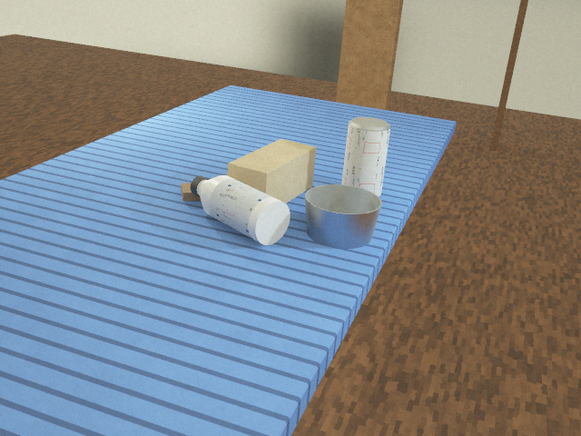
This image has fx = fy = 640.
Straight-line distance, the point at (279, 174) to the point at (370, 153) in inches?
About 6.0 in.
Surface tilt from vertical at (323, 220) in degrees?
About 7 deg.
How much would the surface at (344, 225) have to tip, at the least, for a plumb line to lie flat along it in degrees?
About 7 deg.
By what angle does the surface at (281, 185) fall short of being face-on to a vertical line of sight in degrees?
About 90 deg.
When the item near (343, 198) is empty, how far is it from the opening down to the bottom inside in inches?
About 1.9 in.
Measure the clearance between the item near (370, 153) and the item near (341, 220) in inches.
About 3.2 in.
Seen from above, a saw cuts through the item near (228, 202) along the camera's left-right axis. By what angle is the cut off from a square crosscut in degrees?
About 46 deg.
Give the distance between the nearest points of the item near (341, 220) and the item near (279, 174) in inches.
About 2.4 in.
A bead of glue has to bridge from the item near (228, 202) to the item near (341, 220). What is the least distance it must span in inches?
About 1.0 in.
